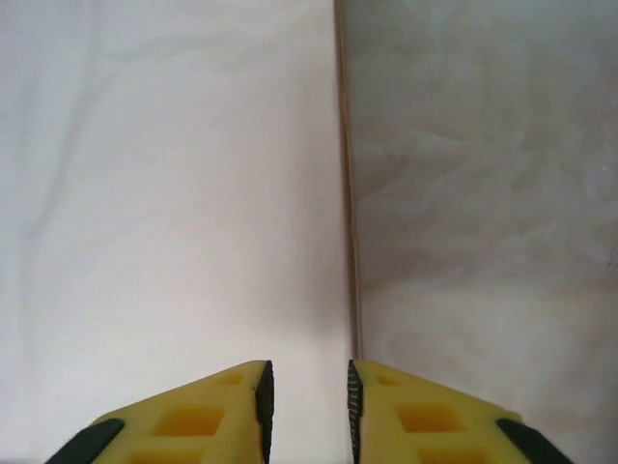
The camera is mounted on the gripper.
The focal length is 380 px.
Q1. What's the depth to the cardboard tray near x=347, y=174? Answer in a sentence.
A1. The distance from the camera to the cardboard tray near x=347, y=174 comes out to 15.8 centimeters.

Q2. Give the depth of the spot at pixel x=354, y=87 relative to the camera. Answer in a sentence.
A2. The distance from the camera to the spot at pixel x=354, y=87 comes out to 15.7 centimeters.

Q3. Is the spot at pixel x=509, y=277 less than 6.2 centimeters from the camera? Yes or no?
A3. No

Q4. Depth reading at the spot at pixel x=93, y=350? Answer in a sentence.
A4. The image puts the spot at pixel x=93, y=350 at a depth of 17.4 centimeters.

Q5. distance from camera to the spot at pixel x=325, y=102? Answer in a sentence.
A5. The depth of the spot at pixel x=325, y=102 is 15.8 centimeters.

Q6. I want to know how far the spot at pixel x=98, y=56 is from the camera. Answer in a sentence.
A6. The distance from the camera to the spot at pixel x=98, y=56 is 17.1 centimeters.

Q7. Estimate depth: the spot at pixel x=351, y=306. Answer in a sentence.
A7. Relative to the camera, the spot at pixel x=351, y=306 sits at a depth of 15.9 centimeters.

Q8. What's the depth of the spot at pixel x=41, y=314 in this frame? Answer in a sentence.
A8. The image puts the spot at pixel x=41, y=314 at a depth of 17.7 centimeters.

